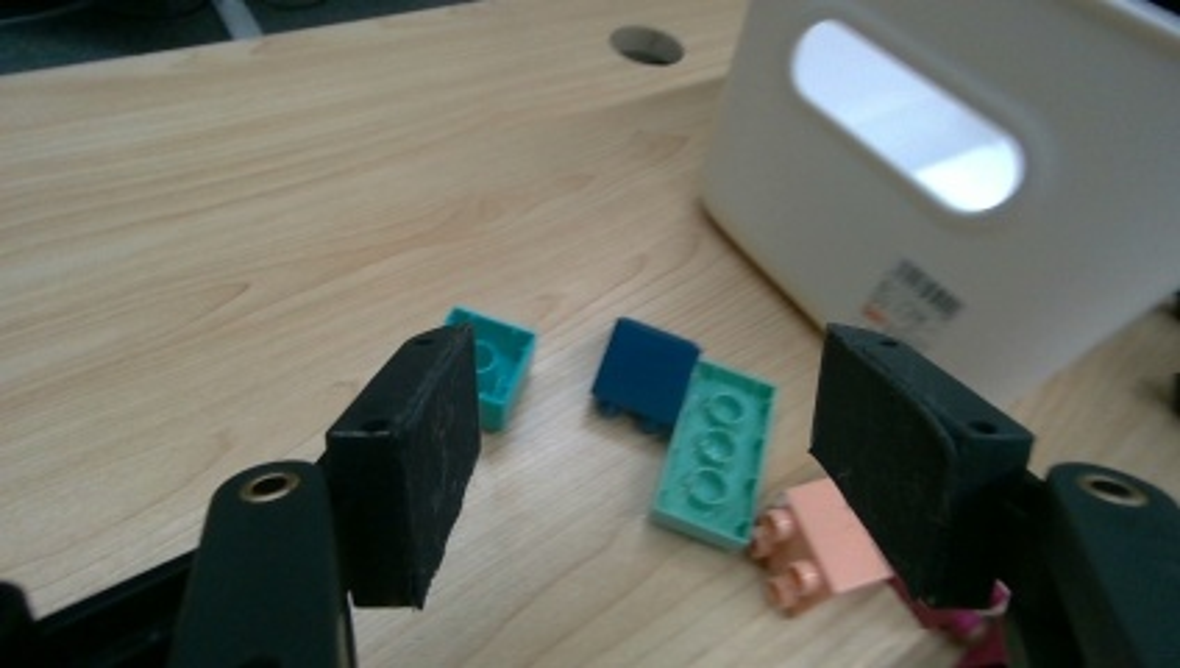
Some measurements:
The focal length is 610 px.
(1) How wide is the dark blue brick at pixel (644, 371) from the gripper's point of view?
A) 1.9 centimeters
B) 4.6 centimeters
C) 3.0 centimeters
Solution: C
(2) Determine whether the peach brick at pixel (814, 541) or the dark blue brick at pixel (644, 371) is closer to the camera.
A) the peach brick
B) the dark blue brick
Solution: A
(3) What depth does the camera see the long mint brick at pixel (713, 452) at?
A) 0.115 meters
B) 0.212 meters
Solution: B
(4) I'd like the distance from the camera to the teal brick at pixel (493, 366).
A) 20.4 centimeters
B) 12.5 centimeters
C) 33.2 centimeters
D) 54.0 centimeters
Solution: A
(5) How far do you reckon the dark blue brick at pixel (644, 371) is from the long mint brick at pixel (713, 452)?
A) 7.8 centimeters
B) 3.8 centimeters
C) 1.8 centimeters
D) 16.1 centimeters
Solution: B
